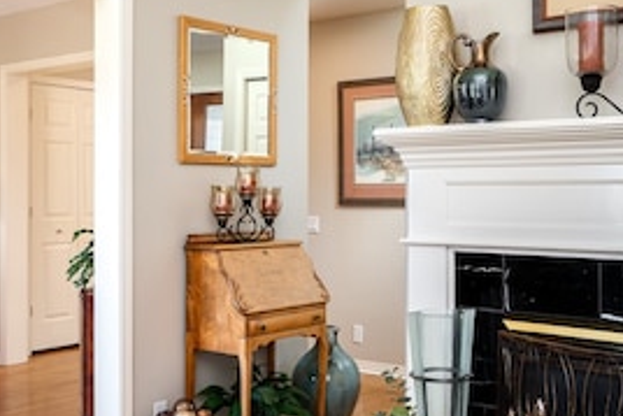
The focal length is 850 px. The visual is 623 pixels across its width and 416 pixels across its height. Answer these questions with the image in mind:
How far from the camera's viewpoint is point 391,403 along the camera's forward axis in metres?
5.31

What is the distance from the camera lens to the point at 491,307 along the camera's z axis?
2781 mm

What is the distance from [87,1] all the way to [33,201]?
1.71 meters

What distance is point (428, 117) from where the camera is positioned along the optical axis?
2.80 metres

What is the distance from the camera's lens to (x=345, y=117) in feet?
20.4

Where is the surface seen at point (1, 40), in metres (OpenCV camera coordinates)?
(-2.25, -1.21, 6.14)

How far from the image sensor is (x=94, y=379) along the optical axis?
3.95 meters

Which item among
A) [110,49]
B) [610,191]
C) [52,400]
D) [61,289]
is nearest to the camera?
[610,191]

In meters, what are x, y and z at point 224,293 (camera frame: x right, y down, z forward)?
(-0.40, 0.39, 3.91)

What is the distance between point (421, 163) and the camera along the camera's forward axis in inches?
113

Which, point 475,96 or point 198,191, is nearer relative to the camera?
point 475,96

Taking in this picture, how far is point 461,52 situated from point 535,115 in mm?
333

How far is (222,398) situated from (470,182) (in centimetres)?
190

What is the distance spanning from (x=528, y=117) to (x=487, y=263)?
19.4 inches

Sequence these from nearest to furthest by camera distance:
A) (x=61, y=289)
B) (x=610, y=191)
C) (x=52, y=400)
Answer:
(x=610, y=191) < (x=52, y=400) < (x=61, y=289)

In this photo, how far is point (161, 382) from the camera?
3956 mm

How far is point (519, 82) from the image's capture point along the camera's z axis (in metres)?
2.77

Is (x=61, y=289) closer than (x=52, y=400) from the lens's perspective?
No

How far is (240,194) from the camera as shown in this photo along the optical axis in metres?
4.24

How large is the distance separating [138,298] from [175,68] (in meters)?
1.08

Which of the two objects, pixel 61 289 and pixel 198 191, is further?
pixel 61 289

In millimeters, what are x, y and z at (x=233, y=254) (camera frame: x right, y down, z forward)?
(-365, 217, 3985)

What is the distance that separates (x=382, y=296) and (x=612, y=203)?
3.61 metres
